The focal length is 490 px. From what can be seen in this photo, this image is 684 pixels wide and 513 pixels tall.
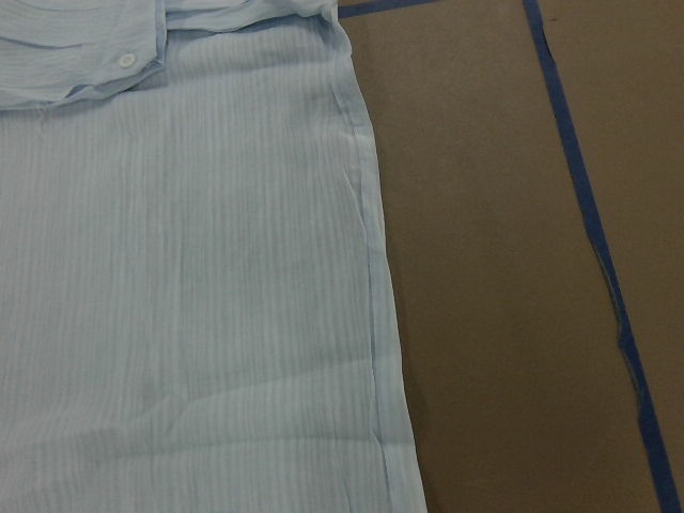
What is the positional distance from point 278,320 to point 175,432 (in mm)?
85

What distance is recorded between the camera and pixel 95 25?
14.69 inches

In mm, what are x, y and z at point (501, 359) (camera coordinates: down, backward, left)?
(58, -275, -88)

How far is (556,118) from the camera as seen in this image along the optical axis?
31.4cm

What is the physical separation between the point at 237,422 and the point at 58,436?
106mm

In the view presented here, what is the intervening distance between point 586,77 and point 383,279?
0.19 meters

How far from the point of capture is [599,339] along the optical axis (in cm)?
27.3

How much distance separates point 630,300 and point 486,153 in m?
0.12

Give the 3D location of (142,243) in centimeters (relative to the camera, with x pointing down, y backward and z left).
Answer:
(-0.8, -31.6, 12.8)

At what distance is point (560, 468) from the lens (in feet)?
0.84

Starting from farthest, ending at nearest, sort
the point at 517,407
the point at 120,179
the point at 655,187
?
1. the point at 120,179
2. the point at 655,187
3. the point at 517,407

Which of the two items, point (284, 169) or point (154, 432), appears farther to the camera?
point (284, 169)

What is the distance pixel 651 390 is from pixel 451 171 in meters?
0.17

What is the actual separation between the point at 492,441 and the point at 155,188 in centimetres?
25.6

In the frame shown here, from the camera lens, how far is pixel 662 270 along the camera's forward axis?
10.99 inches

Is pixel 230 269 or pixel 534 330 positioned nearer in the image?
pixel 534 330

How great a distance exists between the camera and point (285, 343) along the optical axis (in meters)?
0.29

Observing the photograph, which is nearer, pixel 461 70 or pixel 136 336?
pixel 136 336

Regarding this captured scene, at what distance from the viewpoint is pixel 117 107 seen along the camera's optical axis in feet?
1.14

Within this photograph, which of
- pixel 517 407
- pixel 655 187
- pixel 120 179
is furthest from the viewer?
pixel 120 179

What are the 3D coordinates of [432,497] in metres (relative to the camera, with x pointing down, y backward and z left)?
(0.127, -0.259, -0.047)

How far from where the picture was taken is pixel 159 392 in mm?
287

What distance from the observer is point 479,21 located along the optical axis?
342mm
